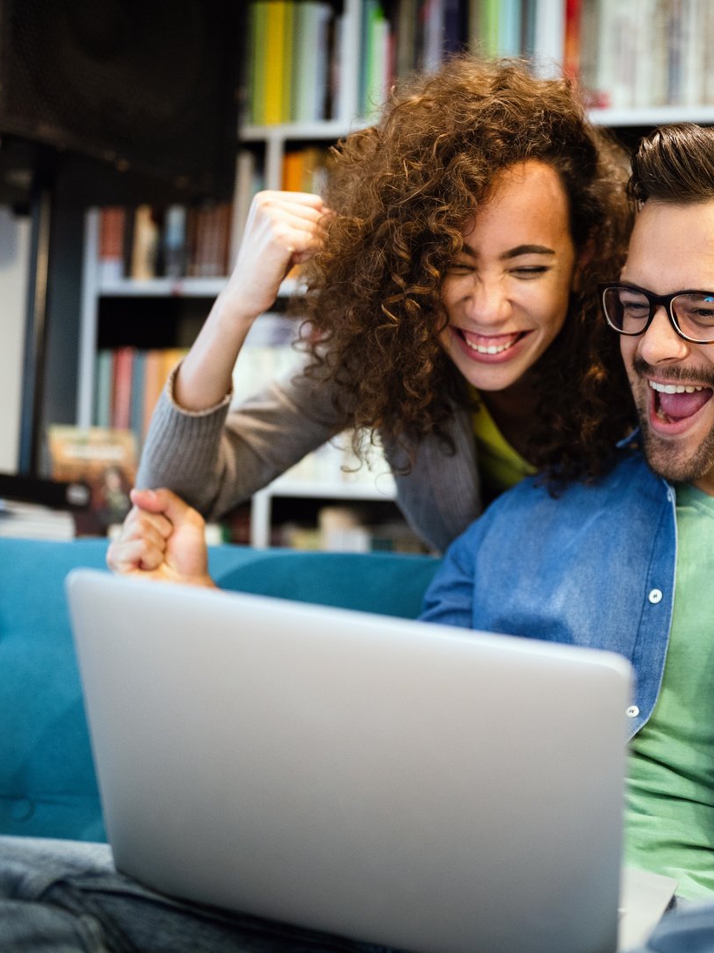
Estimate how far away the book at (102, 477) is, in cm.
239.8
